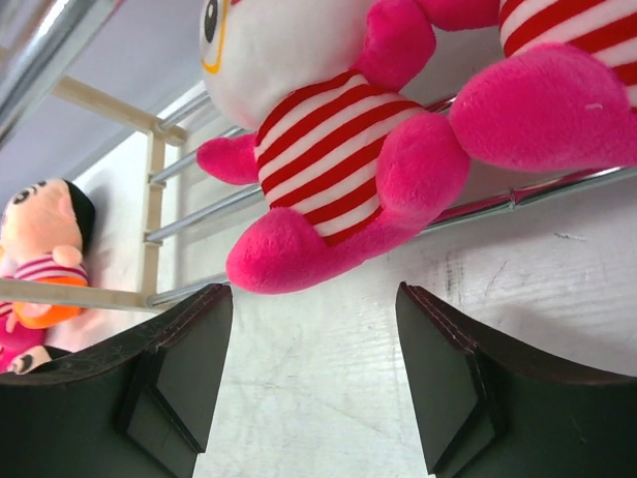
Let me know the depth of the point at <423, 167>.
135 millimeters
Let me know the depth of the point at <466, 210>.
195 millimeters
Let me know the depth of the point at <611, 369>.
163 millimeters
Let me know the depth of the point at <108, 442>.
66 millimeters
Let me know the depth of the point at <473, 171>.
213 millimeters
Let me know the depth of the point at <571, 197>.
184 millimeters
